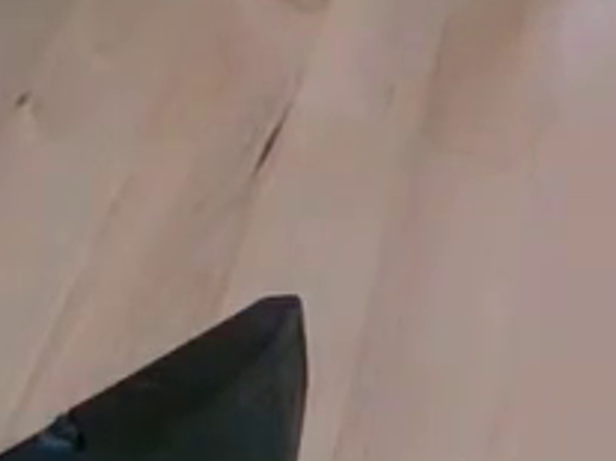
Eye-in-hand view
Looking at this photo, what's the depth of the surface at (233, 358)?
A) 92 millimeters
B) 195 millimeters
A)
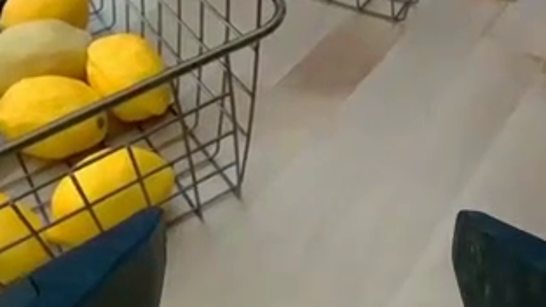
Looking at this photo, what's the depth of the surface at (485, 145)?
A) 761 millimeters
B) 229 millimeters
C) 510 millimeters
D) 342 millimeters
D)
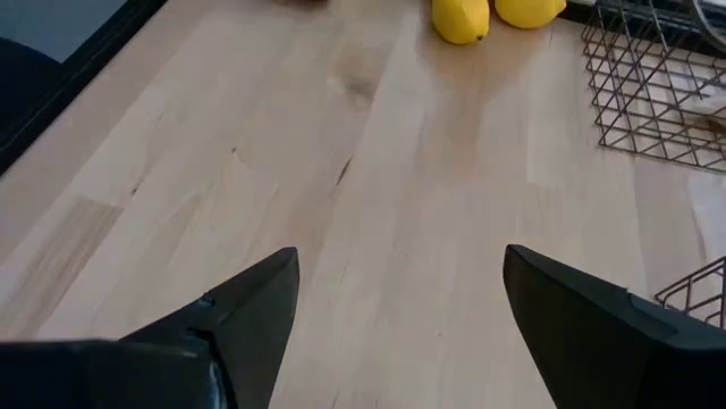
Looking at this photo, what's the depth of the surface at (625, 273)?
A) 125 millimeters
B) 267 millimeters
B)
